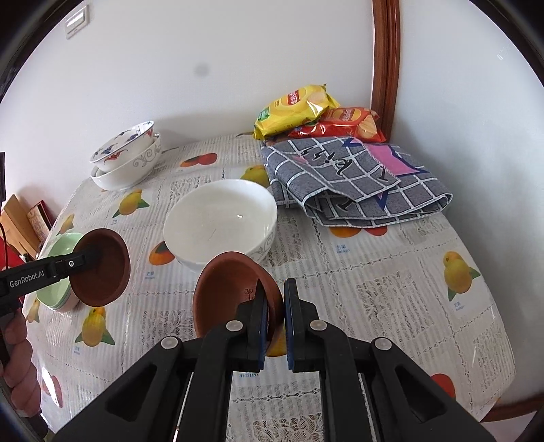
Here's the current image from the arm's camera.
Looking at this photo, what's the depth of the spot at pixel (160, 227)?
28.7 centimeters, roughly.

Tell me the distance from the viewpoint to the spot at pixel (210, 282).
The spot at pixel (210, 282) sits about 12.5 centimeters away.

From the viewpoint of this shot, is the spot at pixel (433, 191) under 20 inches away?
Yep

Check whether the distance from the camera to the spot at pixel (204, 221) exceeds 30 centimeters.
Nope

